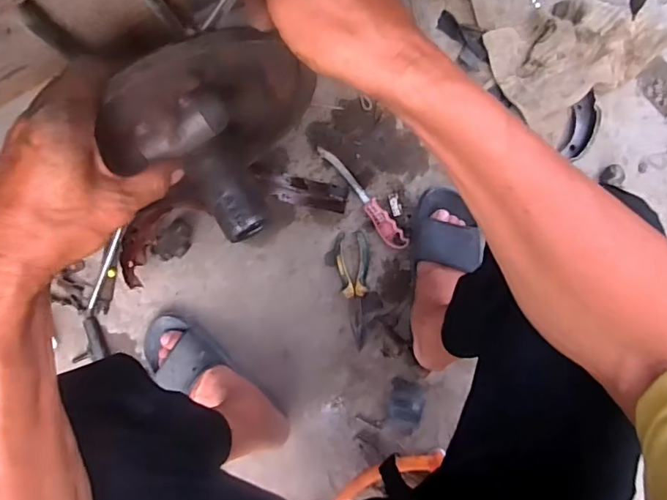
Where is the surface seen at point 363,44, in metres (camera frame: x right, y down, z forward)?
(0.016, -0.108, 0.274)

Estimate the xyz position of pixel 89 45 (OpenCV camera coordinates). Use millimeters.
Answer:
(-179, -150, 391)

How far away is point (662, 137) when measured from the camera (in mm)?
869

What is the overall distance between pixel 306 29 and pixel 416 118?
7.5 centimetres

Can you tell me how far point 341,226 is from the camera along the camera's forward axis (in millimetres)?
859

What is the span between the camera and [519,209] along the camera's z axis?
0.292 meters

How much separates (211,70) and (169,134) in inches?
2.08

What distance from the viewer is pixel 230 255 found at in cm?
84.7

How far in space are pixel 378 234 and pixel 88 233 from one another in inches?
22.48

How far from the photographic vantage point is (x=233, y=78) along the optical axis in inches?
15.36

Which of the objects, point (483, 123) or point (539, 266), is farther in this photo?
point (539, 266)

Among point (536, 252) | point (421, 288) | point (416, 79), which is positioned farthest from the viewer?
point (421, 288)

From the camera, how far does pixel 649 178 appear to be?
0.871 meters

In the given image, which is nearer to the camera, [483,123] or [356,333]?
[483,123]

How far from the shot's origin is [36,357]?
0.326m

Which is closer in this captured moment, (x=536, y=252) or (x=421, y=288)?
(x=536, y=252)

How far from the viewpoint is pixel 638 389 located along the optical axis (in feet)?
0.989

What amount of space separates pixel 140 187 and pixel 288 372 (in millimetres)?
559

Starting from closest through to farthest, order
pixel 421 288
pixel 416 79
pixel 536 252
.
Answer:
pixel 416 79 < pixel 536 252 < pixel 421 288

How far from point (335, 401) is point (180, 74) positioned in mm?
641

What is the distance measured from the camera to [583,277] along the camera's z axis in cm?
28.9

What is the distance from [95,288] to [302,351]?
0.357m

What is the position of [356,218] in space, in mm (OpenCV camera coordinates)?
(40, -52, 855)
